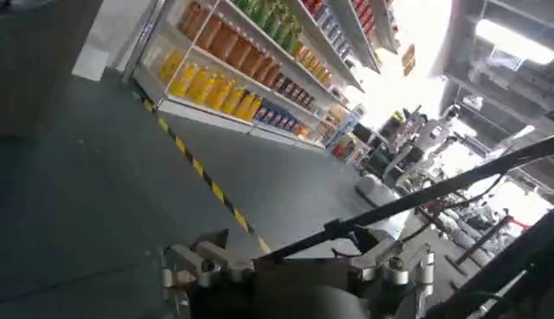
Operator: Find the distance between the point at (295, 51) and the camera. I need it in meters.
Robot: 2.212 meters
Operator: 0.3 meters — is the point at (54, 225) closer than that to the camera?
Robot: no
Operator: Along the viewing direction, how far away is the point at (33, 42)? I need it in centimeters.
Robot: 70.1 centimeters
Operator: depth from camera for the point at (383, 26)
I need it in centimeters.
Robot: 285.4 centimeters
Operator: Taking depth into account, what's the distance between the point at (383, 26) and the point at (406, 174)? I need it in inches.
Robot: 66.7 inches
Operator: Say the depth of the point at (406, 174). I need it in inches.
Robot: 136.4 inches
